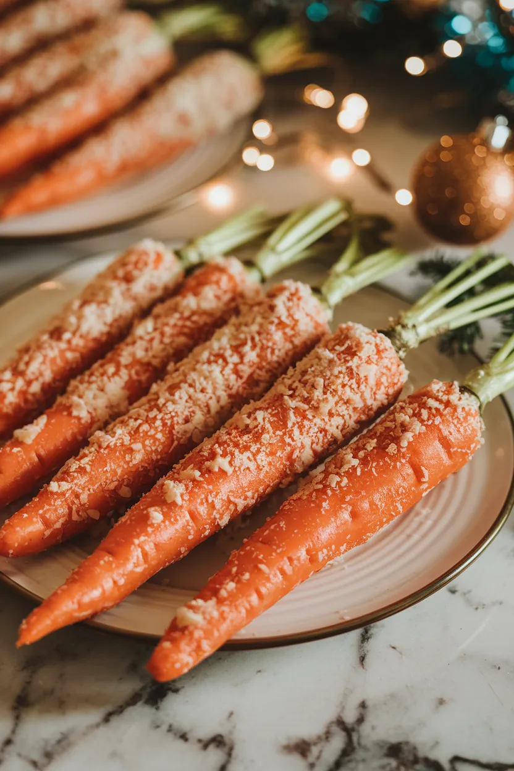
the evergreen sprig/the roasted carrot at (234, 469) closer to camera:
the roasted carrot
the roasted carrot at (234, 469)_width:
0.026m
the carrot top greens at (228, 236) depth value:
0.432m
